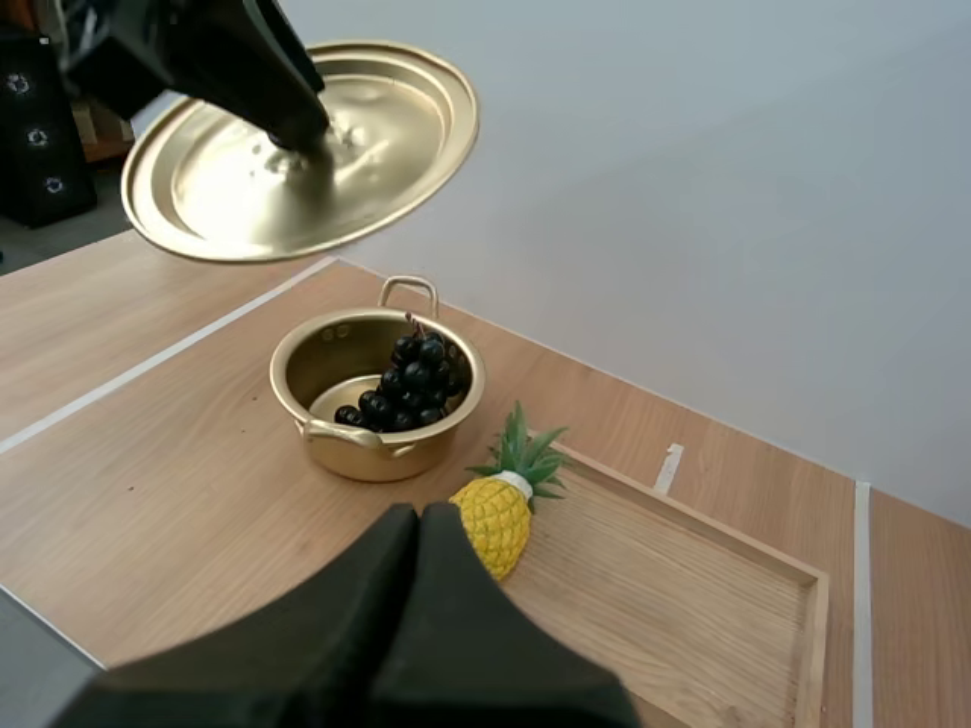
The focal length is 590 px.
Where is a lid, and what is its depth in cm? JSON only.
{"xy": [210, 190], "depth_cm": 27.7}
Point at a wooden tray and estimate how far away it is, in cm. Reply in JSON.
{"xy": [706, 618], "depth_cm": 40.3}
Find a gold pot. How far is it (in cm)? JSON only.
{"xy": [336, 355], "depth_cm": 52.2}
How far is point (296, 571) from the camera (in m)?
0.40
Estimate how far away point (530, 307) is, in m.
0.62
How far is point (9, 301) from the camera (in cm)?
57.0
